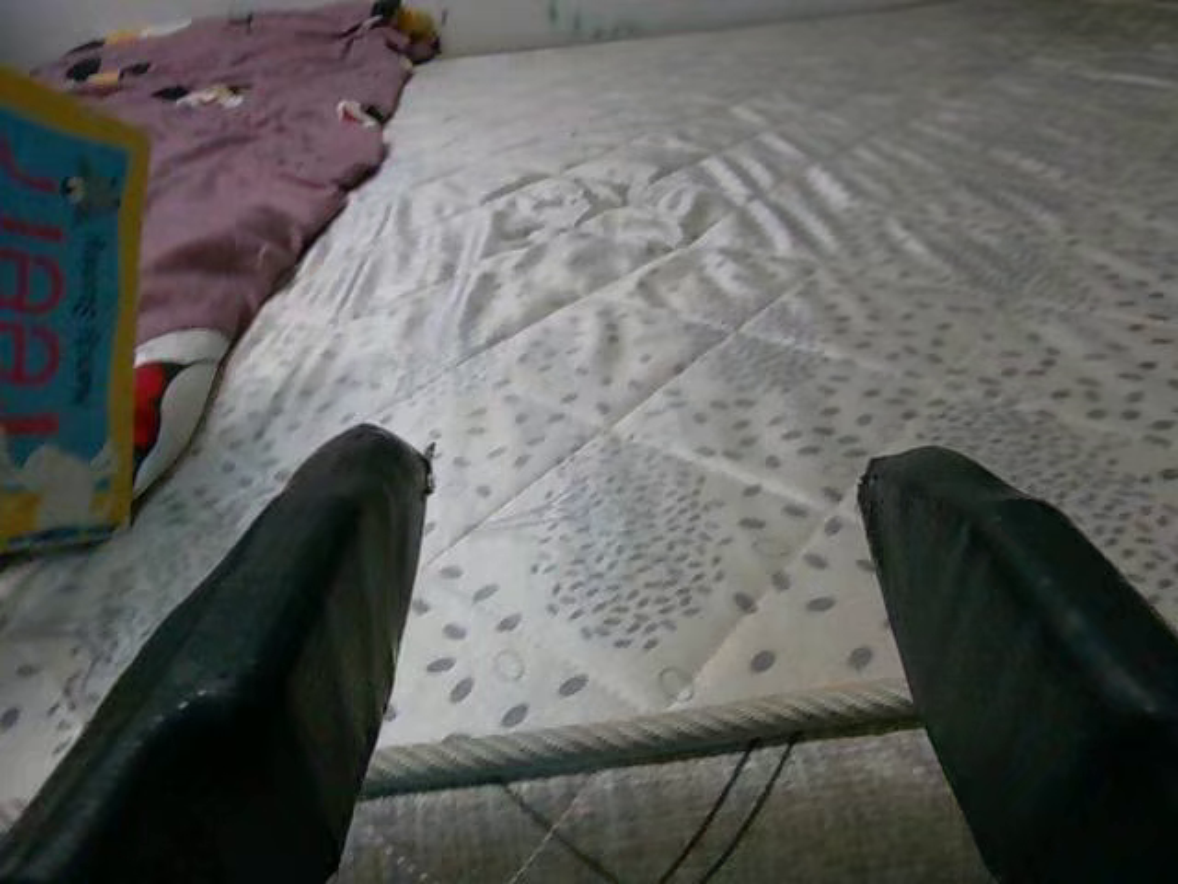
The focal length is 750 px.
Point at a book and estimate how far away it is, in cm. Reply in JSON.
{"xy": [65, 312], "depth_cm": 28.7}
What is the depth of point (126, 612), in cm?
25.7
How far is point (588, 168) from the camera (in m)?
0.660
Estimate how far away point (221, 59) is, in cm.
115.4
